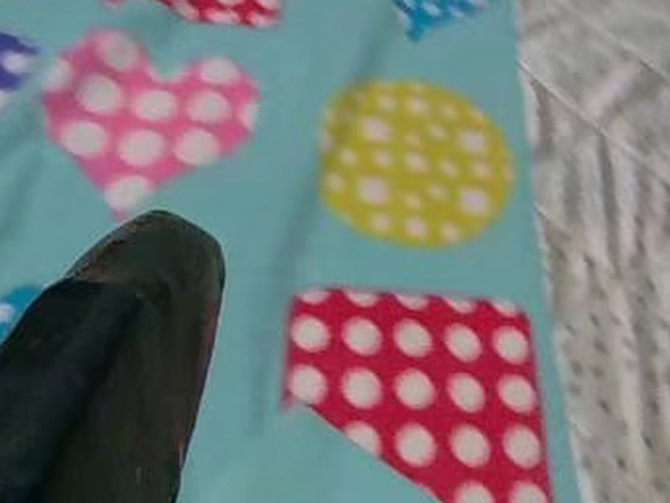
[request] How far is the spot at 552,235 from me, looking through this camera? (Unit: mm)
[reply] Roughly 336 millimeters.
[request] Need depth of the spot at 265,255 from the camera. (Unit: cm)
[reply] Roughly 30.9 centimeters from the viewpoint.
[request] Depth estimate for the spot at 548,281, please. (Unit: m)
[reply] It's roughly 0.322 meters from the lens.
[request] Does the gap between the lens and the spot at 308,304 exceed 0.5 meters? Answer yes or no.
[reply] No
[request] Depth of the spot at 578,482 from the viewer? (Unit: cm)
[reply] Somewhere near 27.3 centimeters.
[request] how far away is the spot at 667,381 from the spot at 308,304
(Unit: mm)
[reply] Close to 141 millimeters.
